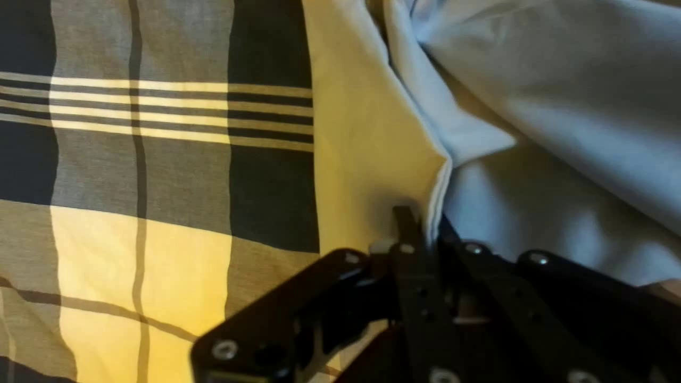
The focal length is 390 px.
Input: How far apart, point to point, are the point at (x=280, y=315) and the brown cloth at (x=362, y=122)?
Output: ~10.9 centimetres
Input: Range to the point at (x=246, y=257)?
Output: ~25.7 centimetres
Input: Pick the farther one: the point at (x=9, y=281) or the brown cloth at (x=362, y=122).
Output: the point at (x=9, y=281)
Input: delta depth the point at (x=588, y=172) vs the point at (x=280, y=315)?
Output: ~7.3 centimetres
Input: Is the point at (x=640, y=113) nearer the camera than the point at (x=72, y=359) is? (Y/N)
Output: Y
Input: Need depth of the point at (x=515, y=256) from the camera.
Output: ~18.5 centimetres
